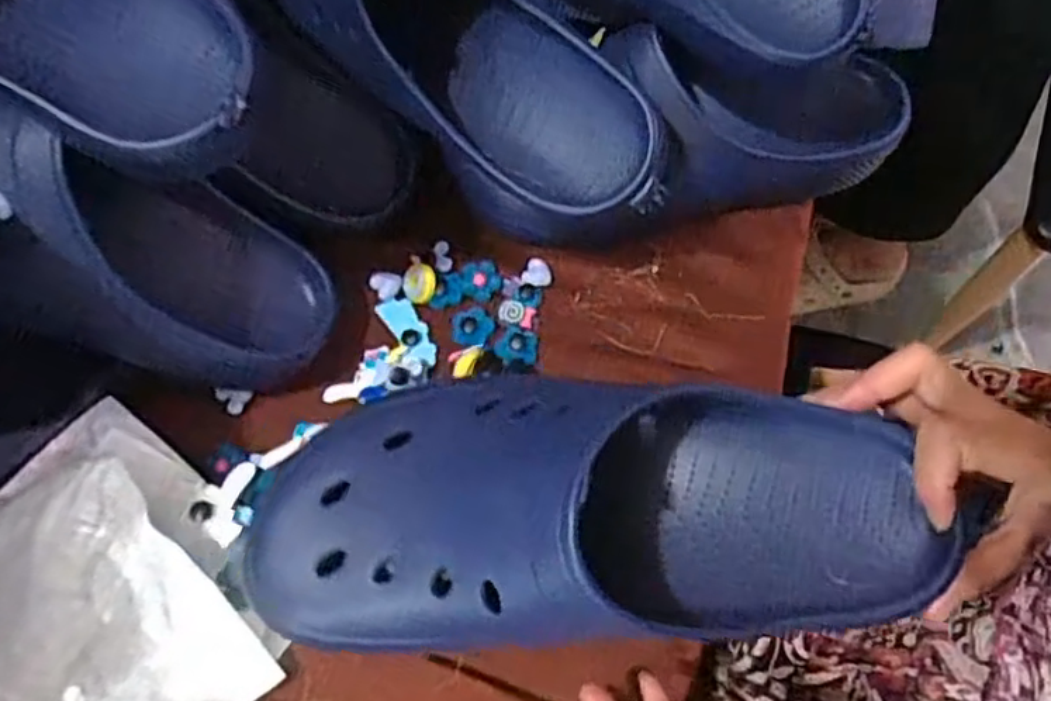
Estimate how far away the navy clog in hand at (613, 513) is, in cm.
34.0
